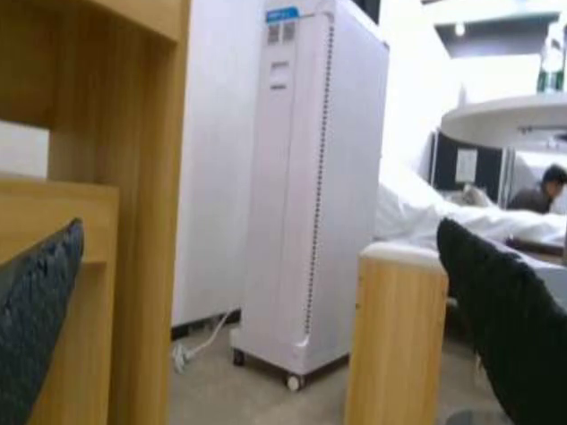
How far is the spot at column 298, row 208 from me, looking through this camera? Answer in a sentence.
From the lens, the spot at column 298, row 208 is about 1.404 metres away.

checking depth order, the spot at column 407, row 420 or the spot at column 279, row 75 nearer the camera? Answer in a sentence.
Of the spot at column 407, row 420 and the spot at column 279, row 75, the camera is closer to the spot at column 407, row 420.

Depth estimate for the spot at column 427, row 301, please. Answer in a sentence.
The spot at column 427, row 301 appears at a camera distance of 1.144 metres.

